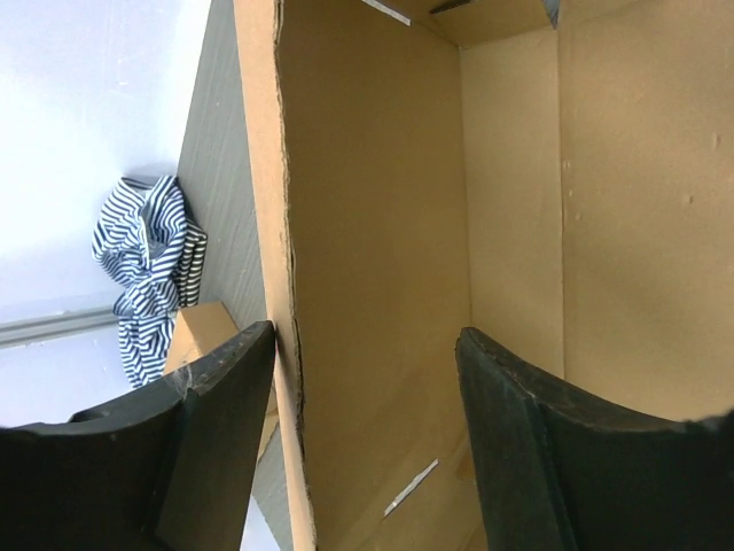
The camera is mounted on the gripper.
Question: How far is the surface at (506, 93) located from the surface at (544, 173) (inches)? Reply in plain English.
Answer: Estimated: 2.3 inches.

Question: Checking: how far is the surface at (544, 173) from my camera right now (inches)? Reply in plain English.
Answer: Around 11.0 inches.

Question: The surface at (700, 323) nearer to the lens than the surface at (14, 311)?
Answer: Yes

